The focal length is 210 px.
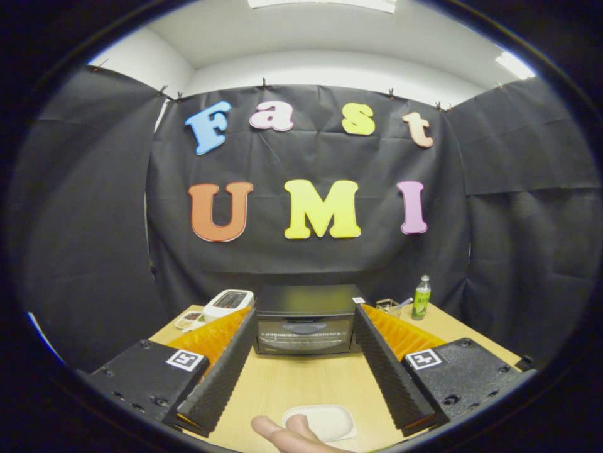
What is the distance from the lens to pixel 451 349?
2.26 inches

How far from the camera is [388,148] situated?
3.304 ft

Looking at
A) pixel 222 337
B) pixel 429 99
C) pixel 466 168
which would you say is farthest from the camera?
pixel 429 99

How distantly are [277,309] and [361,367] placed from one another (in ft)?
0.995

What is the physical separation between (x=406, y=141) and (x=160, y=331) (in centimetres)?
159.2

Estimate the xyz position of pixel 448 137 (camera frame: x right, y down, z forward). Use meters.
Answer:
(0.977, -0.705, 0.993)

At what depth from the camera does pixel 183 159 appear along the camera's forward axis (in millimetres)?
942

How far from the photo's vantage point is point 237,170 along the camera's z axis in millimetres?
958

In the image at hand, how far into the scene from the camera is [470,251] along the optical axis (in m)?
0.892

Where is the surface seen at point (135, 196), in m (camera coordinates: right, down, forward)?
(-0.825, -0.181, 0.762)

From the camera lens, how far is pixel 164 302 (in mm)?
848

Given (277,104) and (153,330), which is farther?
(277,104)

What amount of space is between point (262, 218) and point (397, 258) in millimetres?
687

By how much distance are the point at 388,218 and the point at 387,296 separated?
44.0cm

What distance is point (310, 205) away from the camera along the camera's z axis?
950mm

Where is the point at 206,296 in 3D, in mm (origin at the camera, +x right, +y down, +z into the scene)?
(-460, 379, 867)

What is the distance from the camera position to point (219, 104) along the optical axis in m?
0.990

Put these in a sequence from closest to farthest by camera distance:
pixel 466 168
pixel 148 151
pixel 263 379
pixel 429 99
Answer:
pixel 263 379 → pixel 148 151 → pixel 466 168 → pixel 429 99

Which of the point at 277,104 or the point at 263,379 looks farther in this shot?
the point at 277,104

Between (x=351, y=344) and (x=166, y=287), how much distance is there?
930 millimetres

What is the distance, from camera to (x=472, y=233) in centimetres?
89.5

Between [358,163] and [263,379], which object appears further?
[358,163]

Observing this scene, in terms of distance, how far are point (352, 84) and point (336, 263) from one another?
1.331 meters
